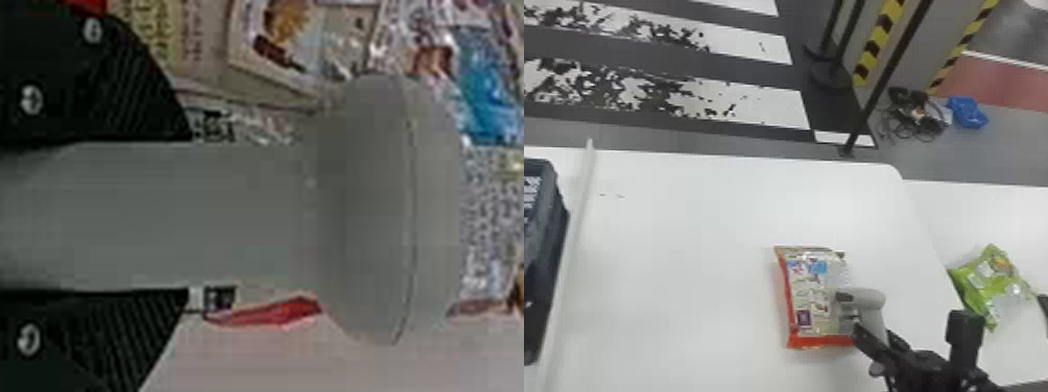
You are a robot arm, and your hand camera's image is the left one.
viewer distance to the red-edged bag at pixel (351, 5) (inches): 10.4
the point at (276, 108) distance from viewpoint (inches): 9.7
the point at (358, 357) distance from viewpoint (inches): 11.5
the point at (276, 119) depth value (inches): 9.6
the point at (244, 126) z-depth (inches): 9.4
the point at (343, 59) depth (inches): 10.3
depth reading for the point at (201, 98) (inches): 9.3
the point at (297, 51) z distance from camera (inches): 10.0
